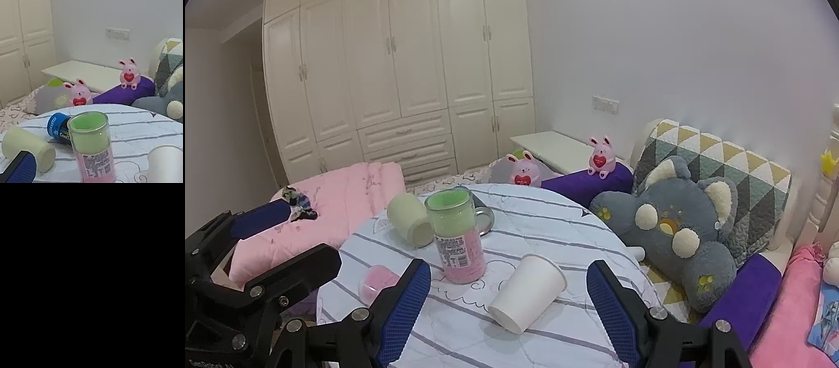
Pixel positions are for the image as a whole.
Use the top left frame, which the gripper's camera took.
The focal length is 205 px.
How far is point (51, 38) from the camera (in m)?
2.141
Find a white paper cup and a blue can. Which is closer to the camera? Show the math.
White paper cup: at (165, 174), depth ~ 30.0 cm
Blue can: at (57, 129), depth ~ 44.6 cm
Compare the depths: 30.0 < 44.6
Closer: white paper cup
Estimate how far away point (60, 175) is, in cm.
37.1
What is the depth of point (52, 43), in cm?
216.4
